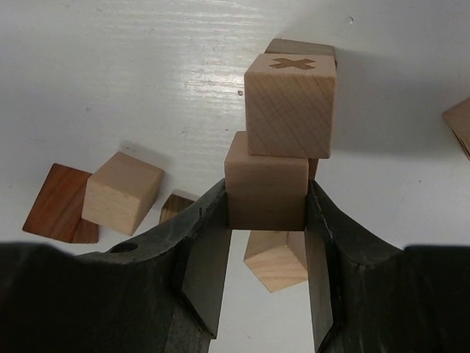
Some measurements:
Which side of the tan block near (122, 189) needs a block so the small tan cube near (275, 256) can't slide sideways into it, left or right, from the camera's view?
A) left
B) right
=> B) right
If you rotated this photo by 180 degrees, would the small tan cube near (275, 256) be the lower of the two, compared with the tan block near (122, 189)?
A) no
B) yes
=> A) no
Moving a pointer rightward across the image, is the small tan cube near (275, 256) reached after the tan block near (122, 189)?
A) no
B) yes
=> B) yes
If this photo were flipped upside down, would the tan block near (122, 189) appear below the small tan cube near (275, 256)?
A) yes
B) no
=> A) yes
